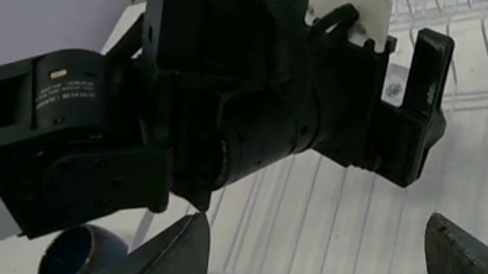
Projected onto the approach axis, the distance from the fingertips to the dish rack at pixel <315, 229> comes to 0.192 m.
